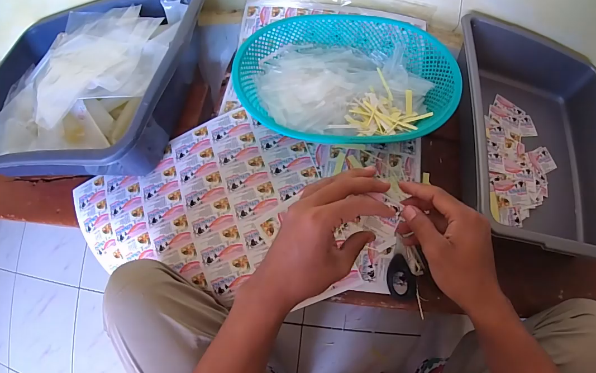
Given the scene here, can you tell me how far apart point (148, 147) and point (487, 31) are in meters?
0.606

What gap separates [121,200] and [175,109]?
175 millimetres

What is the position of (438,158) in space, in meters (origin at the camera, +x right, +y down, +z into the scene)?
(0.223, -0.051, 0.521)

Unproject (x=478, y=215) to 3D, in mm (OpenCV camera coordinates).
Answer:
(179, 23, 308)

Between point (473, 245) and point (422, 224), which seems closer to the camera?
point (473, 245)

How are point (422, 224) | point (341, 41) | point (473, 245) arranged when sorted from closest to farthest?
1. point (473, 245)
2. point (422, 224)
3. point (341, 41)

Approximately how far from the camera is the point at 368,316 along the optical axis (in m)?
0.696

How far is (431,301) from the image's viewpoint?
447mm

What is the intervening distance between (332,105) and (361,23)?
19.8 cm

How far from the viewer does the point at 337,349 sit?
0.684m

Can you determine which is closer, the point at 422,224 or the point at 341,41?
the point at 422,224

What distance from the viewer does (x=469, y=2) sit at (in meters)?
0.494

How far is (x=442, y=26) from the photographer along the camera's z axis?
0.558 m

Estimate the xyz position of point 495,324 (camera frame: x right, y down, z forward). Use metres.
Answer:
(0.190, 0.124, 0.268)

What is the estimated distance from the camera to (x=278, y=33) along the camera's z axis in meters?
0.516

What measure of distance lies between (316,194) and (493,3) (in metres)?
0.499

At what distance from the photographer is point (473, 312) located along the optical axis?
27.9cm

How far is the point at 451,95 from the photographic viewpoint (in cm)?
44.2

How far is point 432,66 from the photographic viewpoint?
0.496m

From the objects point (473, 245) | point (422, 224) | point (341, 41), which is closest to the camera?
point (473, 245)

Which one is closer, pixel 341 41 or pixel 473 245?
pixel 473 245

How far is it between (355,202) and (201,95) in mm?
396

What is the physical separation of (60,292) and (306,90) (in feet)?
2.702
